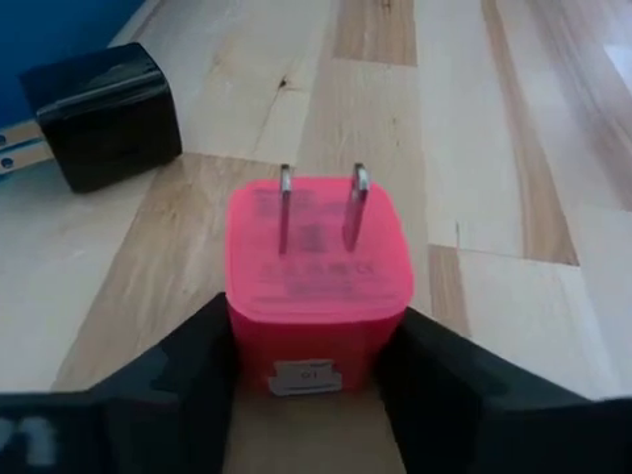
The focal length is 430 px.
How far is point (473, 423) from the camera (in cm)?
6.1
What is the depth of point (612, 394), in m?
0.096
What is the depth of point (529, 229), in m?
0.125
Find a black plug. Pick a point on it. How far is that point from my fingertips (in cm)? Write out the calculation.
Where the fingertips would meet: pixel (310, 315), depth: about 11.0 cm
Black plug: pixel (96, 115), depth: about 12.1 cm
Ahead = object depth - fingertip depth = 12.1 - 11.0 = 1.1 cm
Right of the fingertips: about -6.0 cm
Down from the fingertips: about -5.5 cm
Distance = sqrt(ahead^2 + right^2 + down^2) = sqrt(1.1^2 + (-6.0)^2 + (-5.5)^2) = 8.2 cm
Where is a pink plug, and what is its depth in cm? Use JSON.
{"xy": [316, 292], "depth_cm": 7.4}
